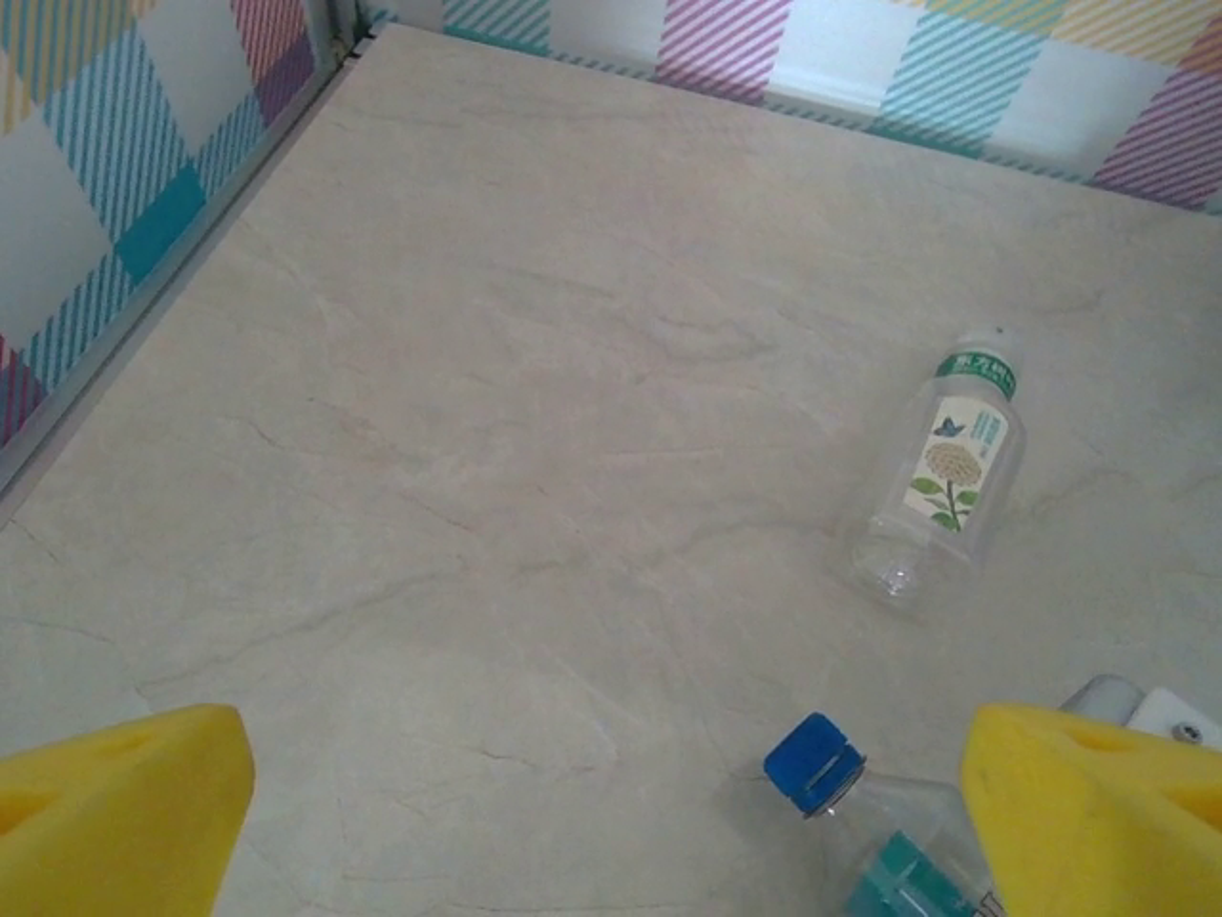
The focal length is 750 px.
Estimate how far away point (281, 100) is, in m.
0.568
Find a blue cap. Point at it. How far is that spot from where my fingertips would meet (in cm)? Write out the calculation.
Where the fingertips would meet: pixel (606, 744), depth ≈ 9.3 cm
Blue cap: pixel (816, 761), depth ≈ 27.1 cm
Forward = object depth - fingertip depth = 27.1 - 9.3 = 17.8 cm
Right of the fingertips ≈ 7.8 cm
Down from the fingertips ≈ 7.4 cm
Straight-line distance = sqrt(forward^2 + right^2 + down^2) = sqrt(17.8^2 + 7.8^2 + 7.4^2) = 20.8 cm
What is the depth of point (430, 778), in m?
0.290
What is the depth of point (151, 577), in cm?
32.1
